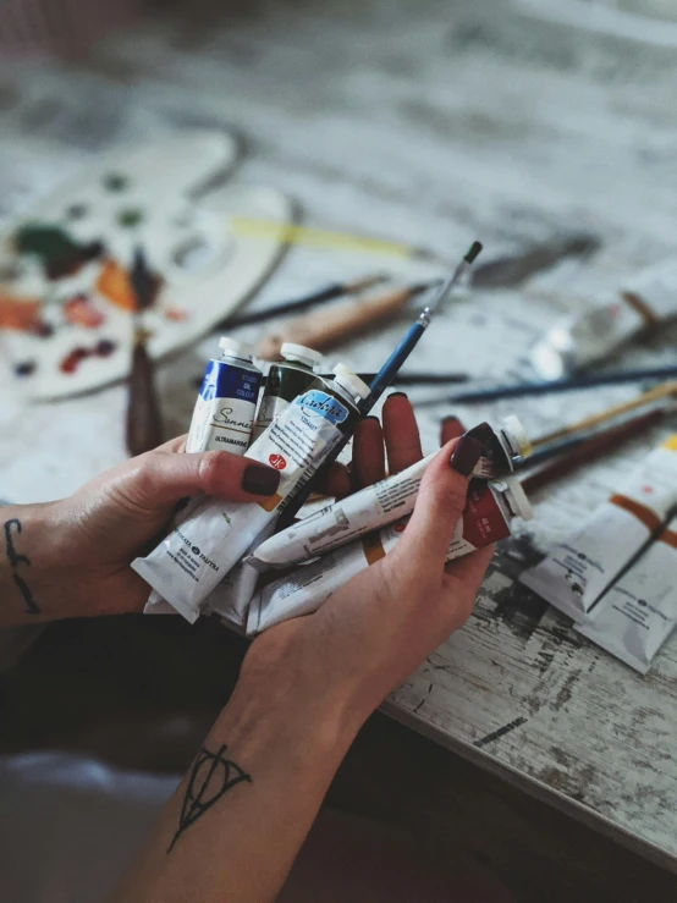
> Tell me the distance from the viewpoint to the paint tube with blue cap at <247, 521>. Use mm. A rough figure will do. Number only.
479
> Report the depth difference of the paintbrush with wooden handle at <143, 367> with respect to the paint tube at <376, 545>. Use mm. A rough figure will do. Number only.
176
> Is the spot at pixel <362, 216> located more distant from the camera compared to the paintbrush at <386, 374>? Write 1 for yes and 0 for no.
1
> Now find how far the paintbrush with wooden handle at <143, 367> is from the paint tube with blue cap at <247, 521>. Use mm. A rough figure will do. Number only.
215
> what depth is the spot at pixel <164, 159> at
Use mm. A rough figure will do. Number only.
843
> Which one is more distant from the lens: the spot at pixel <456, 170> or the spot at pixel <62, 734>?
spot at pixel <456, 170>
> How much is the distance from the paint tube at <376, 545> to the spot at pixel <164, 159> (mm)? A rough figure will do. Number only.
473
